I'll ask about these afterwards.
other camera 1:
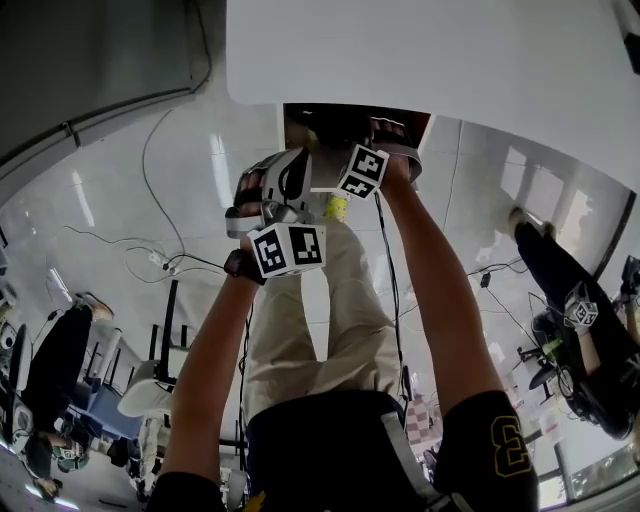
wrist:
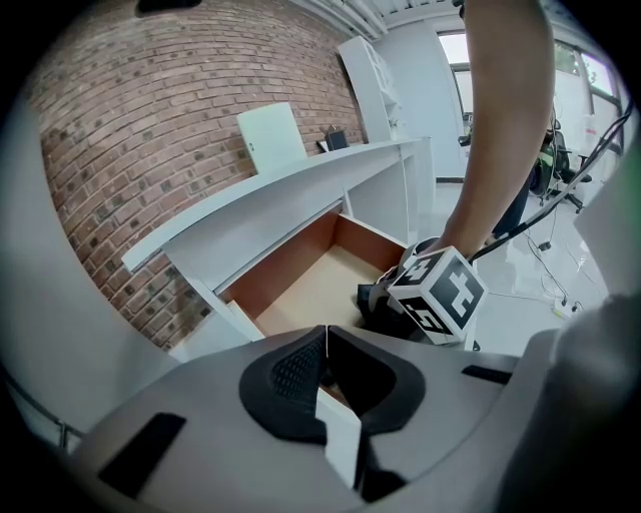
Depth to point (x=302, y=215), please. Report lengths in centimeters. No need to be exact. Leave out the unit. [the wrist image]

24

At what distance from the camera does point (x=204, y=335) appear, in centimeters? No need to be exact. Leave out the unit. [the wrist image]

52

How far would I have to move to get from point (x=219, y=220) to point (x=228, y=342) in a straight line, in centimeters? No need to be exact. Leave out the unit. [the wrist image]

60

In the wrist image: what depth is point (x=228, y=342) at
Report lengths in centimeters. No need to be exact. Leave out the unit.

51

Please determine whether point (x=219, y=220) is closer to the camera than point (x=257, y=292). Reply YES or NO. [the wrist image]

YES.

